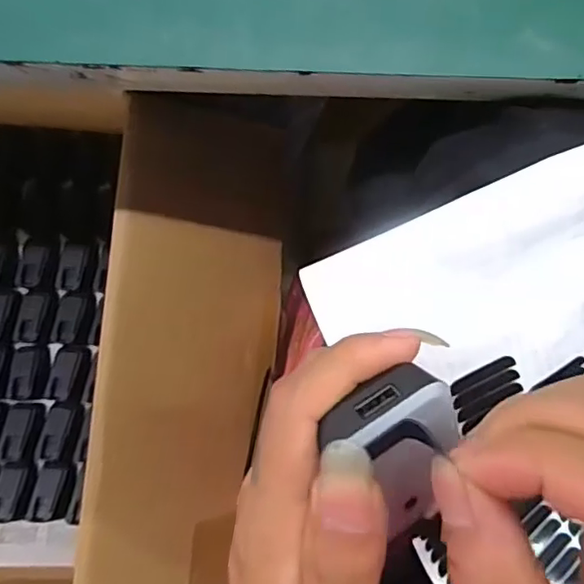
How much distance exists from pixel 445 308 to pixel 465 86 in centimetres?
11.5

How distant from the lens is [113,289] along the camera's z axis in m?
0.561

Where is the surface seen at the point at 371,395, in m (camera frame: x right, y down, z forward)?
(0.025, 0.028, 0.170)

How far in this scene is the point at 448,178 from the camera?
0.282 meters

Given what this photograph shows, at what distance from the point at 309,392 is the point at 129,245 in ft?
1.387

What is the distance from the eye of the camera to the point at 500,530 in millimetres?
147

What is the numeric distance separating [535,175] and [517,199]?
1.4cm

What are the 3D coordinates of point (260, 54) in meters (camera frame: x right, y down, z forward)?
(-0.014, -0.109, 0.248)

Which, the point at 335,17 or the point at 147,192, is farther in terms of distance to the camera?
the point at 147,192

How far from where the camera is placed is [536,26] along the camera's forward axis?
231 mm

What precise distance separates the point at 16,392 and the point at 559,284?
70.8cm

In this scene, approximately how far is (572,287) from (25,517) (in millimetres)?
737

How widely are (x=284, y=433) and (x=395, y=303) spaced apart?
0.336 feet

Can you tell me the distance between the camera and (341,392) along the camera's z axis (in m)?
0.172

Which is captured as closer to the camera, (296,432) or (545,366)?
(296,432)

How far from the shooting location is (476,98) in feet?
0.884

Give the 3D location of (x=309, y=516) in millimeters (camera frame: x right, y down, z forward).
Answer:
(7, 59, 168)

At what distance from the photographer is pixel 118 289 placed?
22.11 inches

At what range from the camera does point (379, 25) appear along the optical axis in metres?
0.238

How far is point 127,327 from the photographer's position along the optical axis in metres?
0.569

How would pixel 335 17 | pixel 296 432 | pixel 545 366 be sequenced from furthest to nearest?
pixel 545 366
pixel 335 17
pixel 296 432

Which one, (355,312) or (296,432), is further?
(355,312)

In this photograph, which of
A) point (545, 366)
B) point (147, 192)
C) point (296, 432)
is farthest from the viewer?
point (147, 192)
